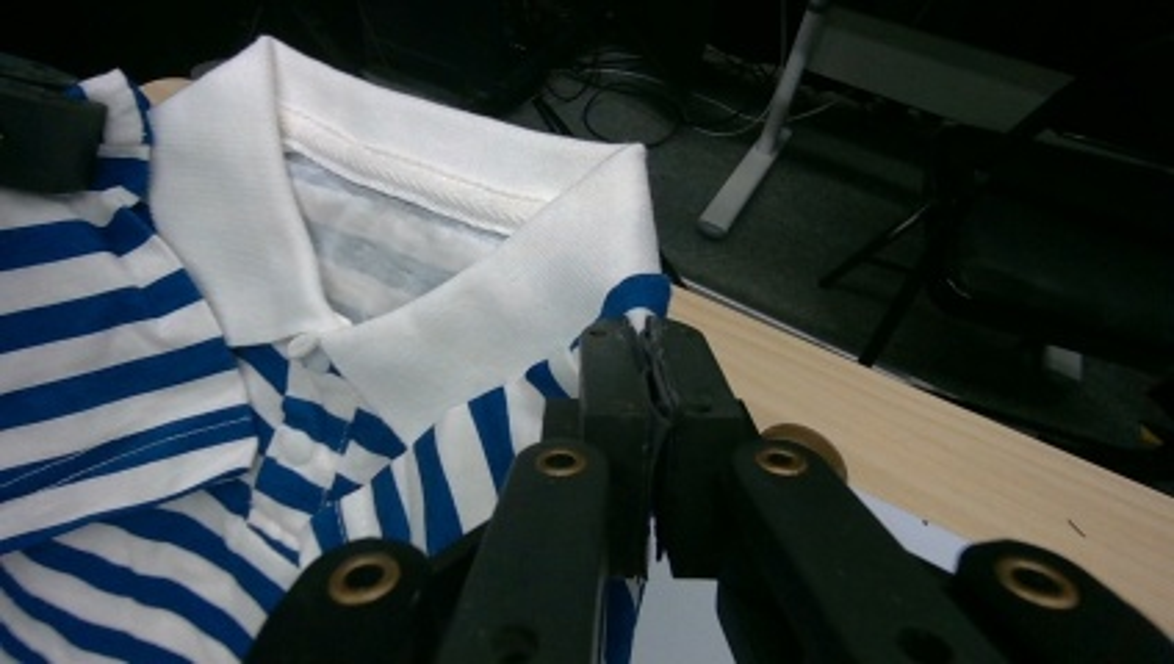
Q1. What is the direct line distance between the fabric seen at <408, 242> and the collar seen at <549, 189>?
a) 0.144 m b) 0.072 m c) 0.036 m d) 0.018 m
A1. c

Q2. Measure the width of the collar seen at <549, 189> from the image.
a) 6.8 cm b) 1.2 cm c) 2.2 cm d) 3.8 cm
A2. a

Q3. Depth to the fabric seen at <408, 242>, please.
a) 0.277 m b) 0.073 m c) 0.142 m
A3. c

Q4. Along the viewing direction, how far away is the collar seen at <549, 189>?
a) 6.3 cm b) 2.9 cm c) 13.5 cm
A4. c

